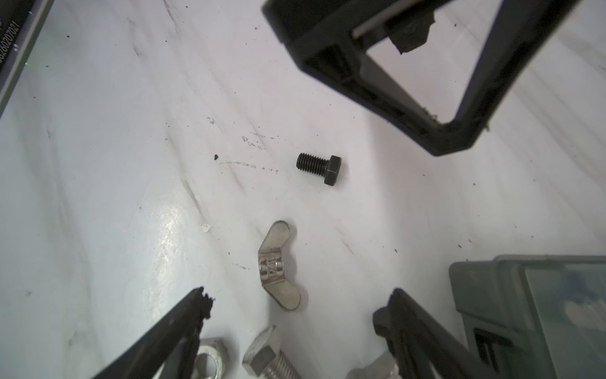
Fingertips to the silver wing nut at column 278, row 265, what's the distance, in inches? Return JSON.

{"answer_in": 2.0}

